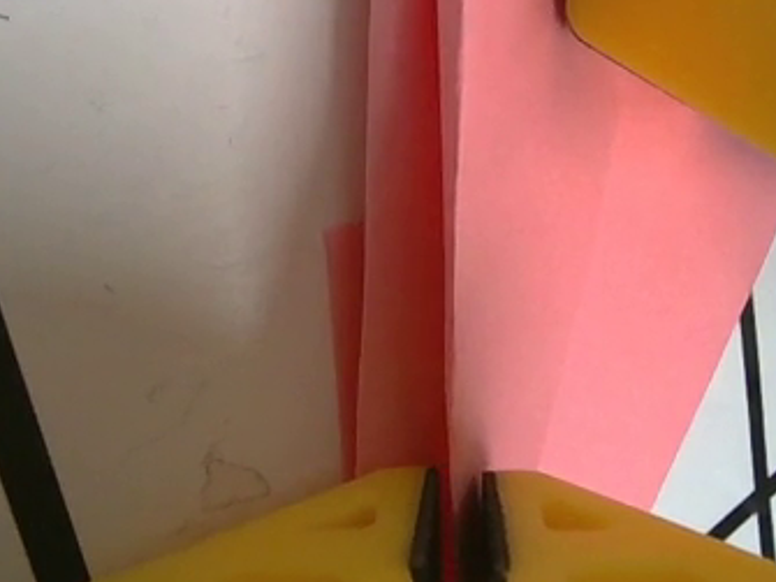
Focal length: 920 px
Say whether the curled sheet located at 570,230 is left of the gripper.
no
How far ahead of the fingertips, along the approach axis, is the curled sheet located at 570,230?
26 millimeters
